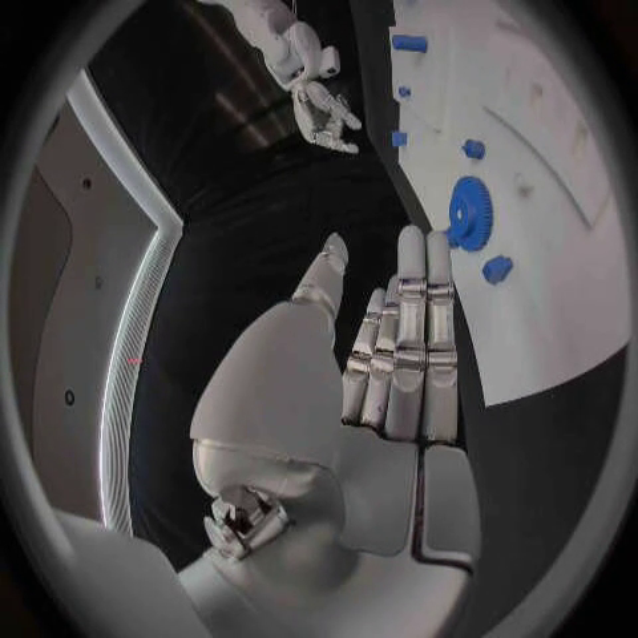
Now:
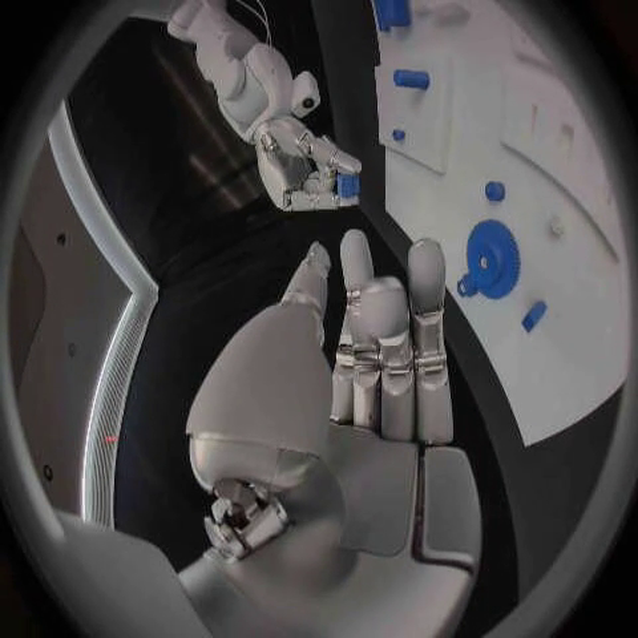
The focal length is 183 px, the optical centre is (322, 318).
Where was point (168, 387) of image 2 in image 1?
[190, 313]
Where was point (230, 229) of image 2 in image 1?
[256, 166]
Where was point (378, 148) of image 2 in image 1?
[393, 101]
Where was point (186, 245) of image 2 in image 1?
[212, 181]
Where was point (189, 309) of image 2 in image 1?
[213, 241]
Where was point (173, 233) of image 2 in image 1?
[199, 169]
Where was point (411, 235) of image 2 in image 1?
[413, 185]
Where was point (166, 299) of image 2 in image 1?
[191, 233]
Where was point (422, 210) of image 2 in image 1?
[422, 164]
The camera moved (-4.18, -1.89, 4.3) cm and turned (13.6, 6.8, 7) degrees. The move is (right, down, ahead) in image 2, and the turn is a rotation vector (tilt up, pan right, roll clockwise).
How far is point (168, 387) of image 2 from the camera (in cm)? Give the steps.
Match in image 1: (190, 313)
Lens distortion: too large to triangulate
Depth by eye ≈ 86.4 cm
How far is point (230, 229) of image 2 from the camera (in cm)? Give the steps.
Match in image 1: (256, 166)
Lens distortion: too large to triangulate
Depth by eye ≈ 133.6 cm
